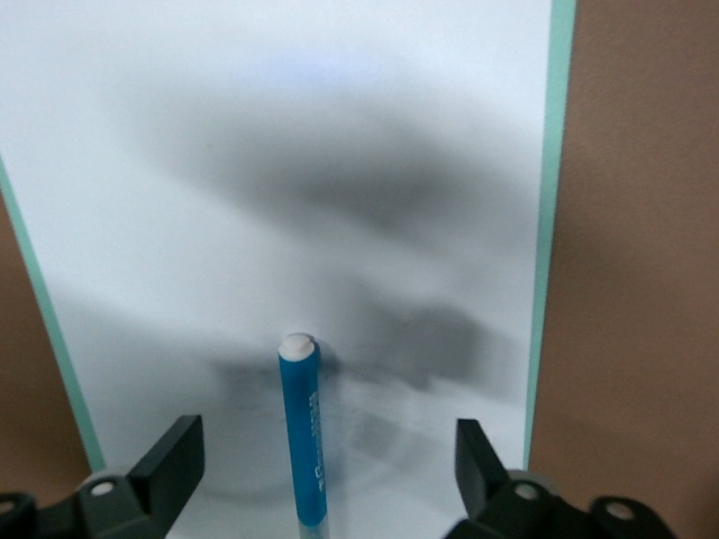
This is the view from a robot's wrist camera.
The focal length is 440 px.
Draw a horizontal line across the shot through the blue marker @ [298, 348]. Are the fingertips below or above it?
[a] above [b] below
[b]
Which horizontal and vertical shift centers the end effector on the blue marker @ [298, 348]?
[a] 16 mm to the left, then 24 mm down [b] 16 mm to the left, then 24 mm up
[b]
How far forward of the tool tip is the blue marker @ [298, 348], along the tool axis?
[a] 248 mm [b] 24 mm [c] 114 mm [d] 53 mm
[b]
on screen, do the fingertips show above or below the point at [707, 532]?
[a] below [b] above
[b]
